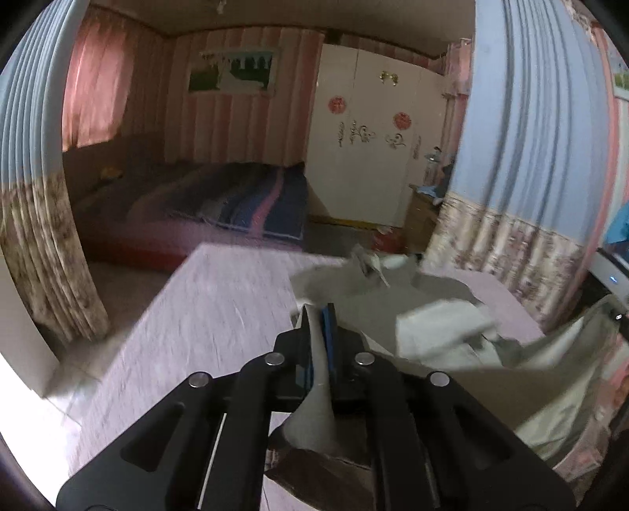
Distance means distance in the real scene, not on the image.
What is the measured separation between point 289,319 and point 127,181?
2.622m

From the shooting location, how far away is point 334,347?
3.50 inches

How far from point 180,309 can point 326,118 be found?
265.8cm

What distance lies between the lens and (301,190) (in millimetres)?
2193

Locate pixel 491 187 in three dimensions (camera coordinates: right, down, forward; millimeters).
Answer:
(595, -222, 635)

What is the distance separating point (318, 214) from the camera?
9.921ft

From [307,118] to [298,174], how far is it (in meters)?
0.846

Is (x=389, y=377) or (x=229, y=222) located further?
(x=229, y=222)

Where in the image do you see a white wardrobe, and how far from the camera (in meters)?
(366, 157), 2.673 meters

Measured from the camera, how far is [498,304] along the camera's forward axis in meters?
0.564

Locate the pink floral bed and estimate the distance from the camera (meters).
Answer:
(147, 230), 1.423 meters

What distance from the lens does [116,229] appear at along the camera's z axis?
1.406 meters

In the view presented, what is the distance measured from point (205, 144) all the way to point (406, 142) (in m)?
2.785

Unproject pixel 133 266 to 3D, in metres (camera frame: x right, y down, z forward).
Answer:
(-1.476, 0.112, 1.561)

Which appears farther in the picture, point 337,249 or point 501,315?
point 337,249

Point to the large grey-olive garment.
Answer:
[433,311]

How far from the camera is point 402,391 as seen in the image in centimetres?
6.2

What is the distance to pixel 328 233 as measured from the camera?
108.36 inches

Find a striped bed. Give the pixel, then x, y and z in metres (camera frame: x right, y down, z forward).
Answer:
(252, 204), at (-0.448, -0.341, 1.655)

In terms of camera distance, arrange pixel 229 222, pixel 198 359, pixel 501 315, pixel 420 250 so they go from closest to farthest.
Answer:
pixel 198 359
pixel 501 315
pixel 229 222
pixel 420 250

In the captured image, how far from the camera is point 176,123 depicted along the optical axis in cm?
284.5
